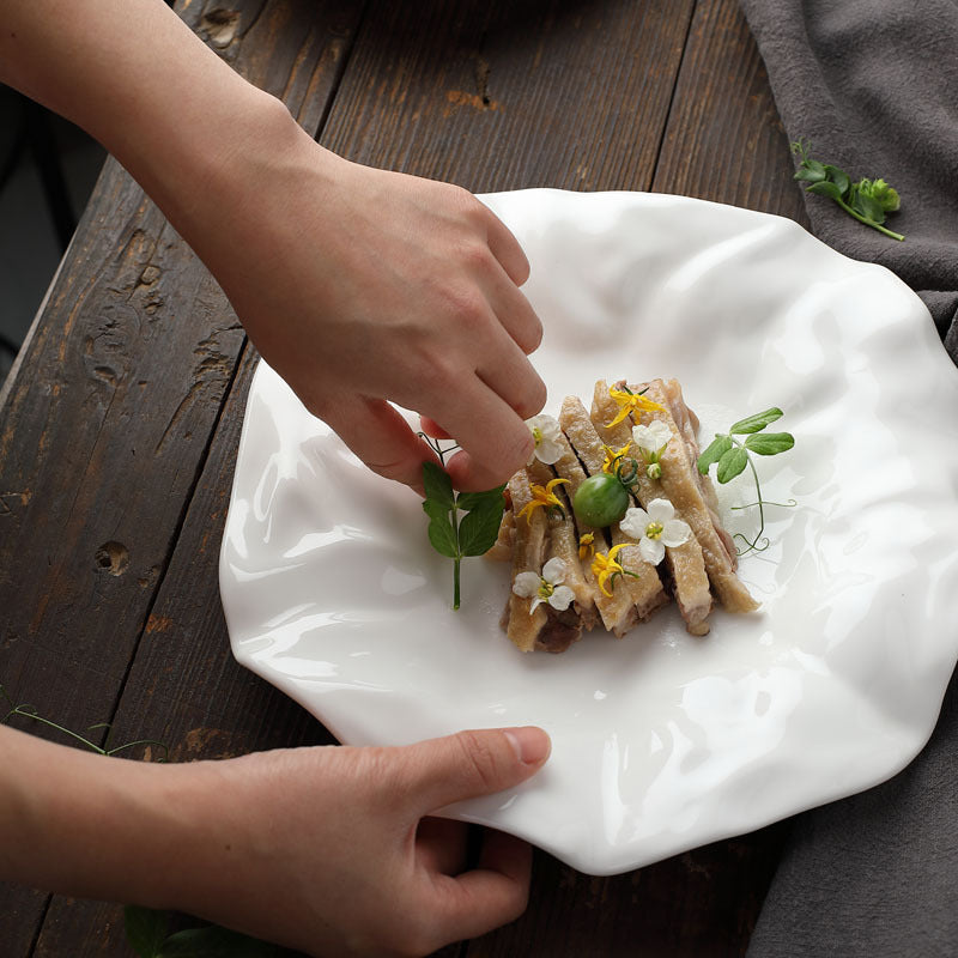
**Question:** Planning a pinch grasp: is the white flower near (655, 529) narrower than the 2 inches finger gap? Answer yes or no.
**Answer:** yes

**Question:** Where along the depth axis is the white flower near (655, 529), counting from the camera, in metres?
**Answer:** 0.574 metres

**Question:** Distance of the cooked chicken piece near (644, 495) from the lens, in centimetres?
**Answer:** 59.1 centimetres

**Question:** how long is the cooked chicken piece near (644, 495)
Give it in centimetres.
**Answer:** 10.4 centimetres

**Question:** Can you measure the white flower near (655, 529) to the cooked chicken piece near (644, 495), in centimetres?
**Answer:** 2.1 centimetres

